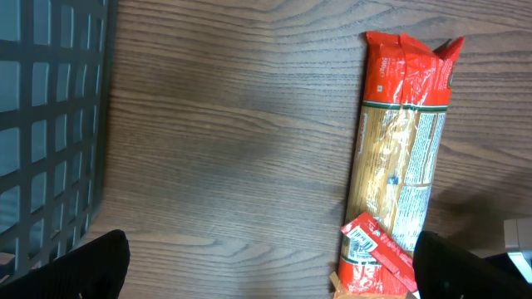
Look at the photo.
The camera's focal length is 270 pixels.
What lateral offset do the fingertips have to make up to be aligned with the small barcode label @ <359, 237>?
Options: left by 102 mm | right by 102 mm
Answer:
right by 102 mm
Report the depth value at the small barcode label @ <359, 237>.
Options: 491 mm | 810 mm | 298 mm
Answer:
298 mm
